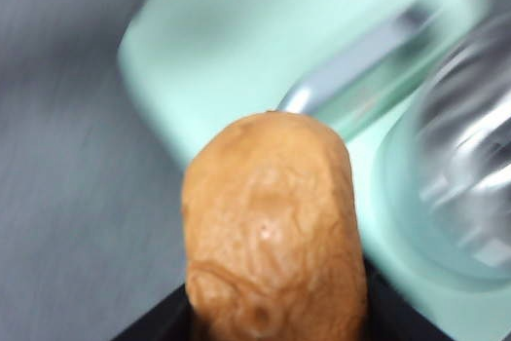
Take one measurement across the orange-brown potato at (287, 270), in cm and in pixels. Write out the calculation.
Real span ≈ 4.4 cm
Edge pixels: (186, 282), (362, 262)
Span in the image = sqrt((362 - 186)^2 + (282 - 262)^2) = 177 px
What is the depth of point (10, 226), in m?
0.376
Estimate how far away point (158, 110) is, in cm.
32.0
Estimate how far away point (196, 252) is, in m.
0.108
